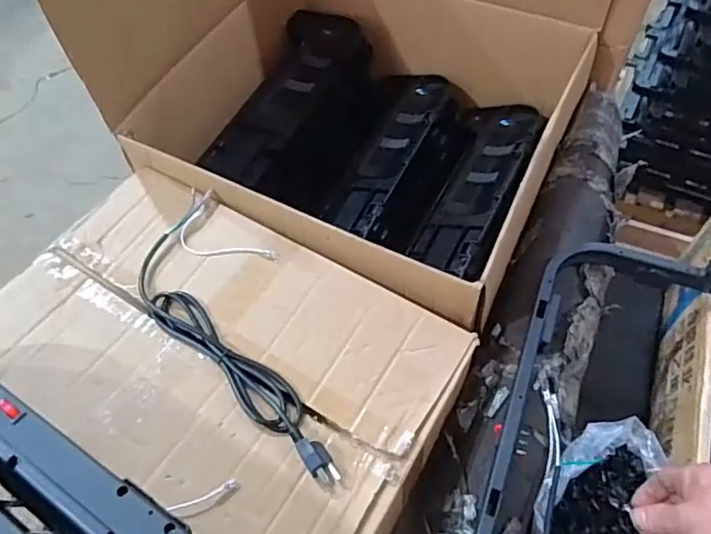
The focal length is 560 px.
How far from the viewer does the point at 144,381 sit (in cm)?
63.4

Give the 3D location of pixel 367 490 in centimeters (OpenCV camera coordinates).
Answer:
(1.2, 22.0, 55.2)

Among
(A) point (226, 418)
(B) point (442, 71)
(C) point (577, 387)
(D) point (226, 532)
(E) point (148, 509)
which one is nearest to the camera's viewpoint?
(E) point (148, 509)

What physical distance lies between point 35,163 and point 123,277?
64.20 inches

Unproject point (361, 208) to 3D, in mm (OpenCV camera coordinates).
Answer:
(10, -95, 908)

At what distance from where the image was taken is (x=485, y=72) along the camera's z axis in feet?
3.42

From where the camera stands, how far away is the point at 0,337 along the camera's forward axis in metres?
0.65

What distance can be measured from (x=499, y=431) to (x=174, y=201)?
19.93 inches

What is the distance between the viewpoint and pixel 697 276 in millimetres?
682

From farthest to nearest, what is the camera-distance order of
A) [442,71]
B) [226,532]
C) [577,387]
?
1. [442,71]
2. [577,387]
3. [226,532]

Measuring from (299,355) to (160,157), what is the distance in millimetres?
351

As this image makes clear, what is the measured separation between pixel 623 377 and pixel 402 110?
0.61m

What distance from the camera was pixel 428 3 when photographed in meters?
1.00

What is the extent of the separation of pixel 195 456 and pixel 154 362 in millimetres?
126

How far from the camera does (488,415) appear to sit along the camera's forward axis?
0.64m

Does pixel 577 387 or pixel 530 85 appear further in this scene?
pixel 530 85

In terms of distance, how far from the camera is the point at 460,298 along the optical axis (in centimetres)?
65.6

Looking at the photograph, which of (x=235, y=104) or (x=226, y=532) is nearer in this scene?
(x=226, y=532)

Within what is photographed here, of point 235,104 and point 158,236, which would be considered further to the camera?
point 235,104

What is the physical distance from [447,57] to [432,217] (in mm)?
347

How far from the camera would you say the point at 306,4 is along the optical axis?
1.07 m

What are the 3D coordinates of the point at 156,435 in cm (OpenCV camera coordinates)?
(-21.3, 18.0, 59.9)

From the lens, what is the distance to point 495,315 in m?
0.72
